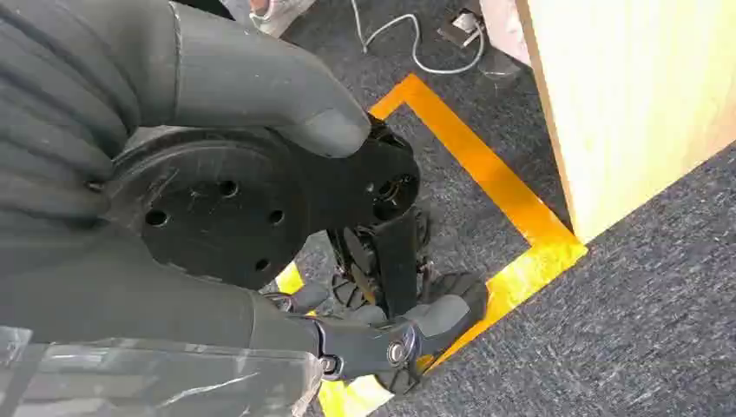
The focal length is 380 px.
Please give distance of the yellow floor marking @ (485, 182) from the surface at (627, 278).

266 millimeters.

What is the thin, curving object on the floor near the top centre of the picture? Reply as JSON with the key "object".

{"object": "cable"}

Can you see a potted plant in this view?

No

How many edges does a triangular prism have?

A triangular prism has nine edges.

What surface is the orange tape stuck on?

The dark carpet

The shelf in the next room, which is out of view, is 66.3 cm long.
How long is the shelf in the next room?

The shelf in the next room is 66.3 cm long.

